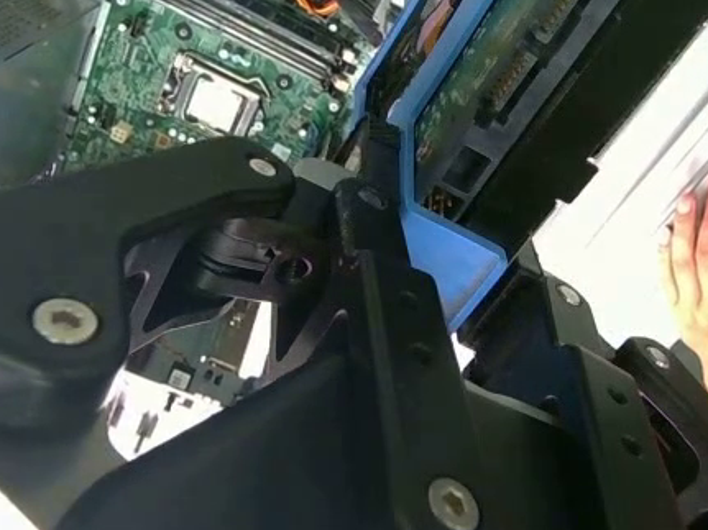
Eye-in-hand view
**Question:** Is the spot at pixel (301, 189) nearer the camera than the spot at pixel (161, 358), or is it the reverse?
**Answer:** Depth-wise, of the spot at pixel (301, 189) and the spot at pixel (161, 358), the nearer is the spot at pixel (301, 189).

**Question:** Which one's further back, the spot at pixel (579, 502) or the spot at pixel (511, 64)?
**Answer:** Checking the spot at pixel (579, 502) against the spot at pixel (511, 64), the farther from the camera turns out to be the spot at pixel (511, 64).

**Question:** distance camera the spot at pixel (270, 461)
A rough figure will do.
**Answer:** The spot at pixel (270, 461) lies at roughly 7 cm from the camera.

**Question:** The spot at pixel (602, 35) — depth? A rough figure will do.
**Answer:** The camera sees the spot at pixel (602, 35) at a depth of 11 cm.

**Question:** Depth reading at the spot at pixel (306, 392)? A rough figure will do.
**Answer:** The depth of the spot at pixel (306, 392) is 8 cm.

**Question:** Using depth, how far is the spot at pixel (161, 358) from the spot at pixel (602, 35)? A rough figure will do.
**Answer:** Measured in 3D, the distance from the spot at pixel (161, 358) to the spot at pixel (602, 35) is 37 cm.

